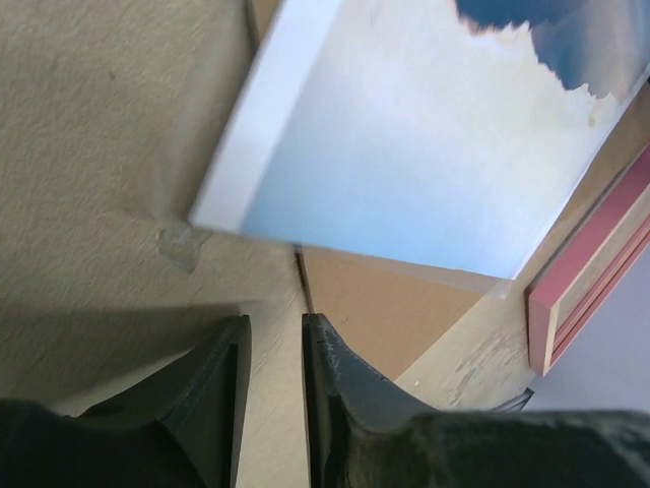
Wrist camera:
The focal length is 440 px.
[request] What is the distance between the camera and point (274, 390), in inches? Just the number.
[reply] 7.4
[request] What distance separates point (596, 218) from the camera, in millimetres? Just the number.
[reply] 400
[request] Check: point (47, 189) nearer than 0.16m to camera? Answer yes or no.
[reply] yes
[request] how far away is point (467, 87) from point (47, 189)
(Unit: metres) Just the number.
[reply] 0.142
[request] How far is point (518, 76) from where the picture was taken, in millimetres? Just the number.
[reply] 185
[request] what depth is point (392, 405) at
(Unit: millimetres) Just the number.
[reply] 76
